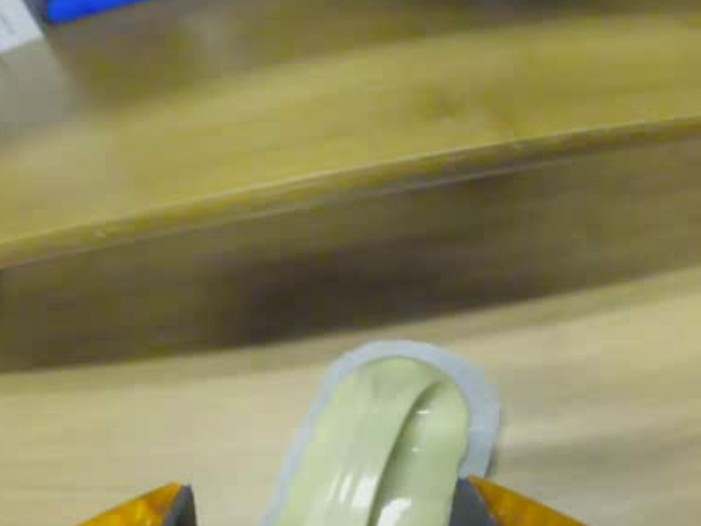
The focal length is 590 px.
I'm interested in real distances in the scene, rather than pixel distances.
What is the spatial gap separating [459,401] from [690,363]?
0.365ft

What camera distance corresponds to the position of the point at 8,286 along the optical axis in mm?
315

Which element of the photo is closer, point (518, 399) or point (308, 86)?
point (308, 86)

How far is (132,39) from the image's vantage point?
0.250 meters

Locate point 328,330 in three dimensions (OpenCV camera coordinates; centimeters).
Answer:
(-1.0, 3.5, 26.6)

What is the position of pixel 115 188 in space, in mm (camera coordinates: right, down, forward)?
(-73, -27, 172)

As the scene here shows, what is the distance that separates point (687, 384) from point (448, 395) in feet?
0.362

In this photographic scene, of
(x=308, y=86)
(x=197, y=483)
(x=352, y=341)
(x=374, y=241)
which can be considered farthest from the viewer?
(x=374, y=241)

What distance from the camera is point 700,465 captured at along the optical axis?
7.82 inches

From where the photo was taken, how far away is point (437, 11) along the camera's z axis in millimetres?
213

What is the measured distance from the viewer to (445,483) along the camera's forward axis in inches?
7.92

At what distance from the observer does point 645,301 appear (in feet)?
0.824

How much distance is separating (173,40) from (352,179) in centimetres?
14.2

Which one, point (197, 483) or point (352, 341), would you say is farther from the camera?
point (352, 341)

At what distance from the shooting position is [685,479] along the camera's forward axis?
7.73 inches

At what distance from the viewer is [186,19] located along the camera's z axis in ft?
0.829

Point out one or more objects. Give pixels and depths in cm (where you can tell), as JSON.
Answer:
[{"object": "sealed pack", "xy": [379, 488]}, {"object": "countertop", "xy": [419, 53], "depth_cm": 19.2}]

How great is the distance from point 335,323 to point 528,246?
0.339 ft
